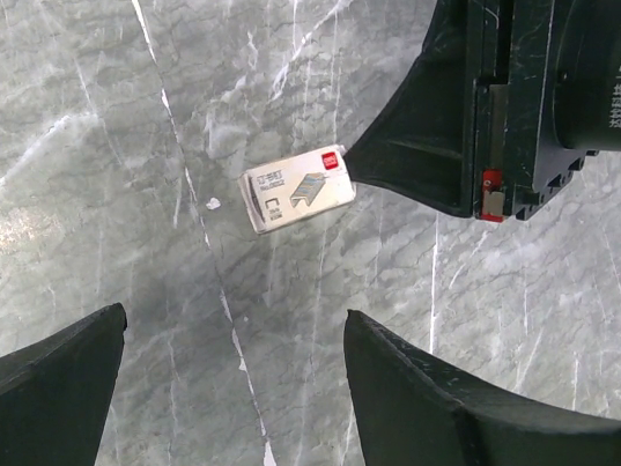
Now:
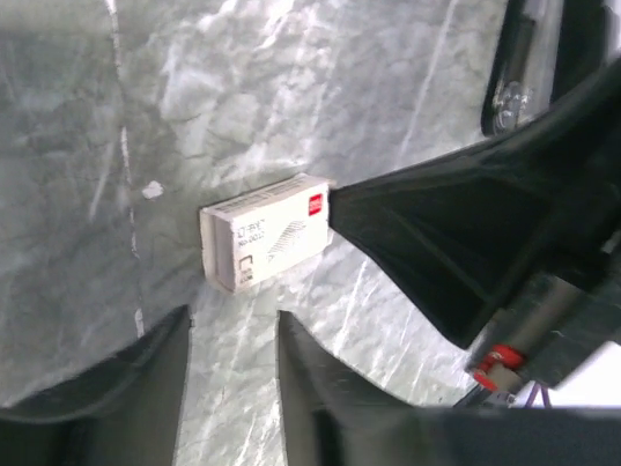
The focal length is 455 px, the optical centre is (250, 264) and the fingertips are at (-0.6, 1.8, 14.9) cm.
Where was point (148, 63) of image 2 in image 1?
[194, 128]
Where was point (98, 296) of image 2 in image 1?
[189, 277]
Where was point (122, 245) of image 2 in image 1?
[199, 242]
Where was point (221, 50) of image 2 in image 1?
[242, 109]
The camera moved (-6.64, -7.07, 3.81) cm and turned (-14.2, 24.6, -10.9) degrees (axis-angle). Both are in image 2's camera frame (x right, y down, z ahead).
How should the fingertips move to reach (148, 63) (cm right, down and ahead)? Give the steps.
In image 1: (194, 128)
Lens distortion: small
Corrected for the turn = (194, 128) rotated by (14.2, -24.6, 10.9) degrees = (-3, -78)
Disparity in x = -3 - 148 = -151 px
Pixels from centre = -3 - 250 = -253 px
Depth = (focal length * move right - pixels from centre * move ahead) / disparity = (455 * (-6.64) - (-253) * 3.81) / (-151) = (-3021.2 - (-963.93)) / (-151) = -2057.27 / (-151) = 13.6 cm
Right of the camera = (x - centre x) * depth / focal length = (148 - 250) * 13.6 / 455 = -3.0 cm
Down from the camera = (y - centre y) * depth / focal length = (63 - 264) * 13.6 / 455 = -6.0 cm
From the fingertips = (right, down, depth) - fingertips = (-3.0, -6.0, 13.6) - (-0.6, 1.8, 14.9) = (-2.4, -7.8, -1.3) cm
If I closed now, would that point be between the fingertips? no
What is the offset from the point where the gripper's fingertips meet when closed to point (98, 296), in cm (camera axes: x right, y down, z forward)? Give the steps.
In image 1: (189, 277)
Lens distortion: small
Corrected for the turn = (189, 277) rotated by (14.2, -24.6, 10.9) degrees = (-32, 118)
Disparity in y = 118 - 296 = -178 px
Pixels from centre = 118 - 264 = -146 px
Depth = (focal length * move down - pixels from centre * move ahead) / disparity = (455 * (-7.07) - (-146) * 3.81) / (-178) = (-3216.85 - (-556.26)) / (-178) = -2660.59 / (-178) = 14.9 cm
Right of the camera = (x - centre x) * depth / focal length = (98 - 250) * 14.9 / 455 = -5.0 cm
Down from the camera = (y - centre y) * depth / focal length = (296 - 264) * 14.9 / 455 = 1.0 cm
From the fingertips = (right, down, depth) - fingertips = (-5.0, 1.0, 14.9) - (-0.6, 1.8, 14.9) = (-4.4, -0.8, 0.0) cm
If I closed now, would that point be between the fingertips? maybe
